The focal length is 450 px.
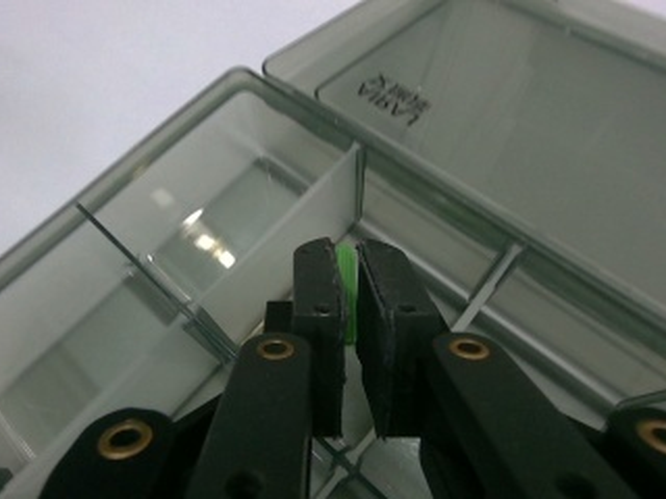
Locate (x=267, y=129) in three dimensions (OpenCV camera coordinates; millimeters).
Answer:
(-24, -43, 160)

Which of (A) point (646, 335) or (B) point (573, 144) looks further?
(B) point (573, 144)

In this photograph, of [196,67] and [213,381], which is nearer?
[213,381]

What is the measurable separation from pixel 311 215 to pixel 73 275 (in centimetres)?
7.5

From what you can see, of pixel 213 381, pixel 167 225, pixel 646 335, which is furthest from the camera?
pixel 167 225

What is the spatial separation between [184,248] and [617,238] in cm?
14.4

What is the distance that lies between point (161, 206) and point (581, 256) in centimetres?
13.5

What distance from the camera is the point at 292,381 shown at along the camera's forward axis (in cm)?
6.2

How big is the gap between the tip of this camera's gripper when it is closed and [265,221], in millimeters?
57

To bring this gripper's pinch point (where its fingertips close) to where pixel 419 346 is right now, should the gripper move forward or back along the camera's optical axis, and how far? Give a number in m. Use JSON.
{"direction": "back", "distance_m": 0.038}

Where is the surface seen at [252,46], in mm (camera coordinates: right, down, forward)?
(-36, -92, 202)

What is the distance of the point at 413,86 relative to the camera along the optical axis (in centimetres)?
17.7

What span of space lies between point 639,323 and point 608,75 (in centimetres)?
12.3

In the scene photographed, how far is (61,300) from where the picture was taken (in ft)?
0.437

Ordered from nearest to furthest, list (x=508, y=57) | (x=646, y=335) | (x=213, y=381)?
(x=646, y=335) < (x=213, y=381) < (x=508, y=57)

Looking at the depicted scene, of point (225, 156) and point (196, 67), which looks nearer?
point (225, 156)

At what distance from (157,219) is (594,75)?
0.571ft

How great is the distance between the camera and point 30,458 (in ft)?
0.418

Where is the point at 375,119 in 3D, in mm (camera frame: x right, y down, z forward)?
(15, -45, 159)

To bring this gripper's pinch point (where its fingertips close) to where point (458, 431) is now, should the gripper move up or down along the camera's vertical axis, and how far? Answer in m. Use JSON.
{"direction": "down", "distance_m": 0.017}

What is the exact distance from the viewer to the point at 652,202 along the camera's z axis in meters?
0.156

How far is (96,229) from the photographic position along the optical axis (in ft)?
0.418

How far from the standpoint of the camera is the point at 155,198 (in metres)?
0.138

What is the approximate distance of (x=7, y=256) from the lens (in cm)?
11.4

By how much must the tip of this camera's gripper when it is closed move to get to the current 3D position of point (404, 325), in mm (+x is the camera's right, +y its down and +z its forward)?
(9, 6, -39)

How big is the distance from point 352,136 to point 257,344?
0.246 ft

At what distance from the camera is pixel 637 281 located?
0.144 meters
